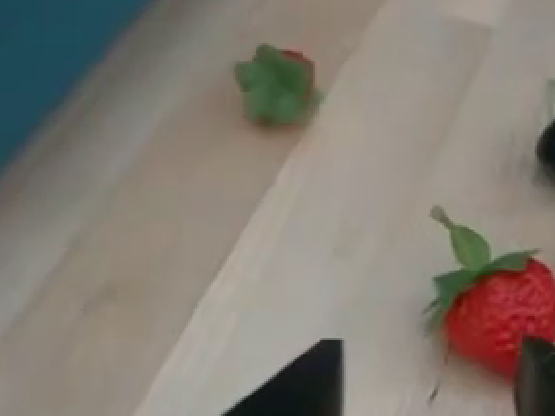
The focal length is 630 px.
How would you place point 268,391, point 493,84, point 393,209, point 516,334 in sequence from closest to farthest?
1. point 268,391
2. point 516,334
3. point 393,209
4. point 493,84

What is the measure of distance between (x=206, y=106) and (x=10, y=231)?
78 millimetres

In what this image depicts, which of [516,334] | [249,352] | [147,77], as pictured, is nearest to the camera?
[516,334]

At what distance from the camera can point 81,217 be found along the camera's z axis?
0.718 ft

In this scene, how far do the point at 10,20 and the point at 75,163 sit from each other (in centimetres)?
5.0

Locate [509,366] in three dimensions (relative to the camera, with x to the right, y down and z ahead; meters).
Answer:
(0.061, 0.041, 0.157)

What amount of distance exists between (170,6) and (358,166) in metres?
0.11

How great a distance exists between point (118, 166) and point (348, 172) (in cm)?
7.9

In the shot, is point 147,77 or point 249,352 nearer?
point 249,352

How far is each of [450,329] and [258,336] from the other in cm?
5.7

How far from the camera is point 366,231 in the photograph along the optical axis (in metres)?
0.20

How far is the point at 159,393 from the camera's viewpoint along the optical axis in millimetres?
181

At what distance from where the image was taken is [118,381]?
0.605 feet

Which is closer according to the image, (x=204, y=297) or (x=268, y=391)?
(x=268, y=391)

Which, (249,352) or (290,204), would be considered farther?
(290,204)

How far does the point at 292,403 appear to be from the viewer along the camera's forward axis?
78 mm

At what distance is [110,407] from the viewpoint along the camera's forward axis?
0.18 metres

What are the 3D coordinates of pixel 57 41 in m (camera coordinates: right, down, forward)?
(-0.071, -0.054, 0.226)

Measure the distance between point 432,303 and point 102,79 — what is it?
152 millimetres

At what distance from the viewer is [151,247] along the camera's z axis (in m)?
0.21

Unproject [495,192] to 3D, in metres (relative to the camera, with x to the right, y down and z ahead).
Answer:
(0.072, -0.005, 0.204)

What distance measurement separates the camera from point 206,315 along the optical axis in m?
0.19

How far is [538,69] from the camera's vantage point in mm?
232
